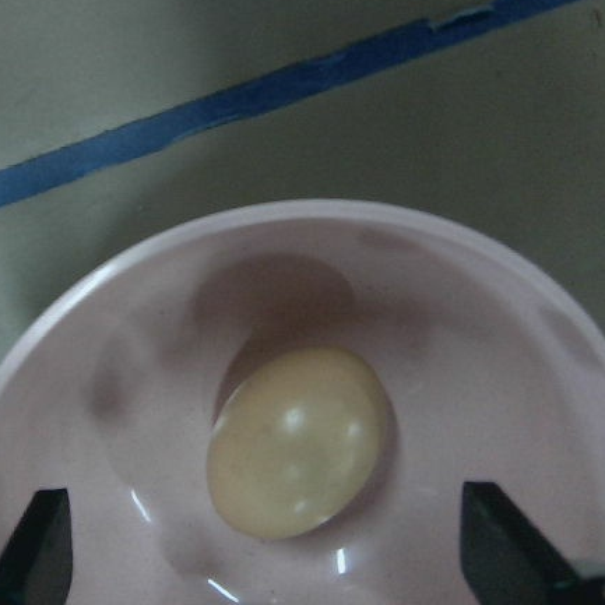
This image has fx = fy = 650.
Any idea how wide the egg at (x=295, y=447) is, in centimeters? 5.7 centimeters
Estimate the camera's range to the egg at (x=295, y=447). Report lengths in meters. 0.170 meters
